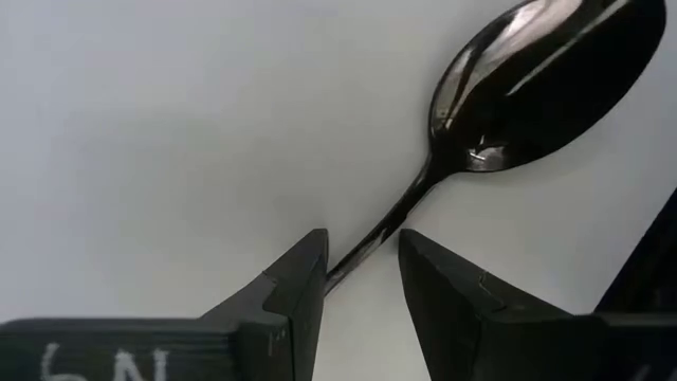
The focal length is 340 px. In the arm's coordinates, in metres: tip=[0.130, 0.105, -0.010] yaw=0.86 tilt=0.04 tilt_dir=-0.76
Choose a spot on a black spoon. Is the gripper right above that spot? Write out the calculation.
Black spoon: at (540, 85)
Spot straight below the gripper: (370, 244)
Error right in the image ≈ 0.037 m
Error up in the image ≈ 0.050 m
Image right, in the arm's axes = (cos(yaw), sin(yaw)) = (cos(0.86), sin(0.86)) = (0.652, 0.758)
Image up, in the arm's axes = (-sin(yaw), cos(yaw)) = (-0.758, 0.652)
Move = error right * image right + error up * image up = 0.037 * (0.652, 0.758) + 0.050 * (-0.758, 0.652) = (-0.014, 0.061) m
Goal = tip + move = (0.130, 0.105) + (-0.014, 0.061) = (0.116, 0.166) m
Distance to move = sqrt((-0.014)^2 + 0.061^2) = 0.063 m
Lined up (within 0.02 m)? 0.063 >= 0.02, so no
